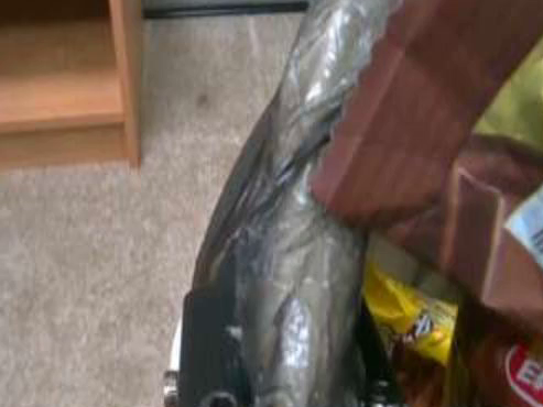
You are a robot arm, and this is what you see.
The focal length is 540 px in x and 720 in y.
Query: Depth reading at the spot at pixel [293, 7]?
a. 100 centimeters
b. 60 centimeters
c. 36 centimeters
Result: a
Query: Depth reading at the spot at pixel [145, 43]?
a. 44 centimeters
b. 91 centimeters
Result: b
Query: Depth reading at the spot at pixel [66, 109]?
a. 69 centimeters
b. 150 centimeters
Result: a
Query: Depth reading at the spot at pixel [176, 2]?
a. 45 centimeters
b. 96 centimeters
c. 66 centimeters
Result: b
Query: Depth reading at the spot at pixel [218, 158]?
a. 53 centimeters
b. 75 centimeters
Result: b
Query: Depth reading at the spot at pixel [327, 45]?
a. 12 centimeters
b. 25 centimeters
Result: a
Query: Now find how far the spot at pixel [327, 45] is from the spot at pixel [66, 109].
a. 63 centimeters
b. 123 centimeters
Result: a
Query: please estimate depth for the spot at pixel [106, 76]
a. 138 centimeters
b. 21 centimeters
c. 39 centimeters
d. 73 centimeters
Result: d
